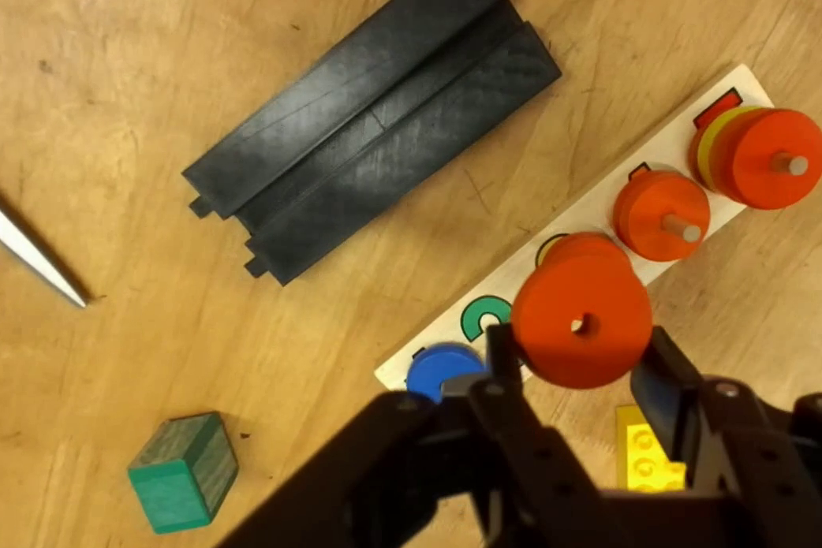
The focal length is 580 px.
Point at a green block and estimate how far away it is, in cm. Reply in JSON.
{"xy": [178, 476], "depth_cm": 25.1}
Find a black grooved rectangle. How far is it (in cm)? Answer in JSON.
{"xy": [375, 135], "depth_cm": 24.3}
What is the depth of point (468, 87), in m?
0.234
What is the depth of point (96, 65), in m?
0.237
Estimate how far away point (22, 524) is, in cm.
30.3
